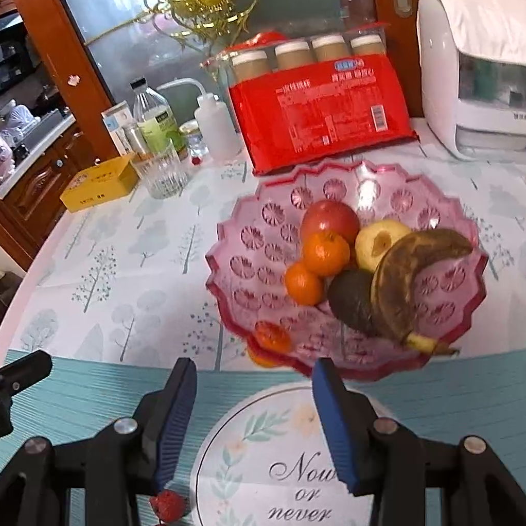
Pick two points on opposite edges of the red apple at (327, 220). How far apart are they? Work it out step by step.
Physical size ≈ 6.2 cm
Edges: (302, 218), (360, 224)
Size in the image = √((360 - 302)² + (224 - 218)²) = 58 px
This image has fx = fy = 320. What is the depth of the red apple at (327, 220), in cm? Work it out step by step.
Distance from the camera = focal length · physical size / size in the image = 320 · 6.2 / 58 = 34.2 cm
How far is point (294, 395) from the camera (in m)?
0.281
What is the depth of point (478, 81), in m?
0.293
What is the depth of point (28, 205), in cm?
118.0
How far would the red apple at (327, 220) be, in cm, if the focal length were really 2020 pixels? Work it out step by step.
Distance from the camera = focal length · physical size / size in the image = 2020 · 6.2 / 58 = 215.9 cm
